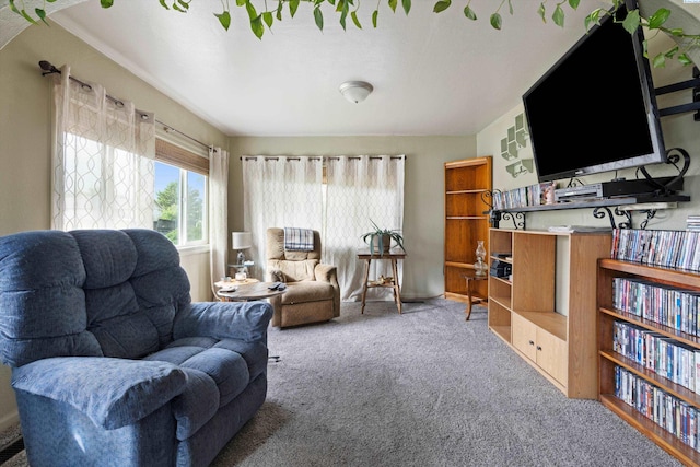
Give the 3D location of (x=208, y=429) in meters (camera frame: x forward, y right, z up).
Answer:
(1.33, -0.60, -0.84)

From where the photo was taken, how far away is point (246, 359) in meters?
1.63

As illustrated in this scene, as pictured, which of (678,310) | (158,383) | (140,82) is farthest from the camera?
(140,82)

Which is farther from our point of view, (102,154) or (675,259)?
(102,154)

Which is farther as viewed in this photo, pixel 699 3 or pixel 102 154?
pixel 102 154

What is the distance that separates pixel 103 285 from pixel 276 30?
185 centimetres

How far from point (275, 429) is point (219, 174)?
10.6 feet

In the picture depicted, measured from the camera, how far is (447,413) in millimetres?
1817

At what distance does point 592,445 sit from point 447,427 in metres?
0.70

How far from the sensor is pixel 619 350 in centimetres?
188

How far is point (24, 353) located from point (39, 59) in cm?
177

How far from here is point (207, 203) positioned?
409 cm

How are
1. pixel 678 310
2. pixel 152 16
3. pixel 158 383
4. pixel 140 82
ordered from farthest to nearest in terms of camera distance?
pixel 140 82
pixel 152 16
pixel 678 310
pixel 158 383

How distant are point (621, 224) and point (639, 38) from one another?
1065 millimetres

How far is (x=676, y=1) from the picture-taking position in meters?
1.27

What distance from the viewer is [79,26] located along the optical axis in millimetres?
2041

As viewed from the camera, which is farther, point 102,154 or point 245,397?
point 102,154

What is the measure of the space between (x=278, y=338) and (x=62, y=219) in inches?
74.1

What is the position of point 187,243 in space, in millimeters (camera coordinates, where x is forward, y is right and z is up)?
(3693, -1931, -117)

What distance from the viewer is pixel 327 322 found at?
11.4 feet

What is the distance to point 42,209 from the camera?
1.89 meters

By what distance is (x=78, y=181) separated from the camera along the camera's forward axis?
2047 mm

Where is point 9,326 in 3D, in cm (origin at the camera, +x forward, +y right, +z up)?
(123, -135, -37)
